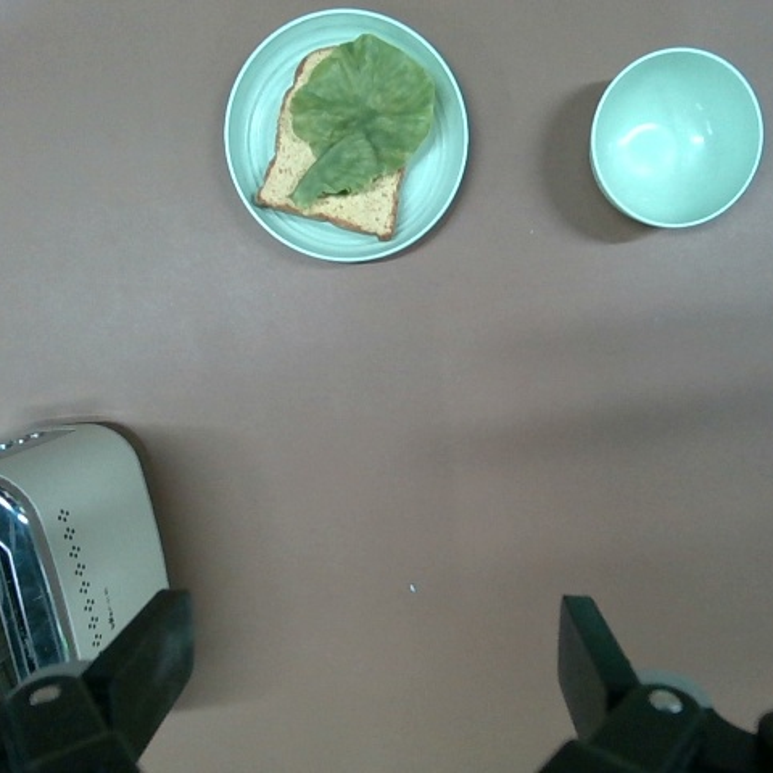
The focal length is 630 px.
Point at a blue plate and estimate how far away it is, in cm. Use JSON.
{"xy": [437, 165], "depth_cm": 52.7}
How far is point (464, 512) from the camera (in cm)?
57.6
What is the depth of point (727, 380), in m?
0.56
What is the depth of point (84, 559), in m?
0.44
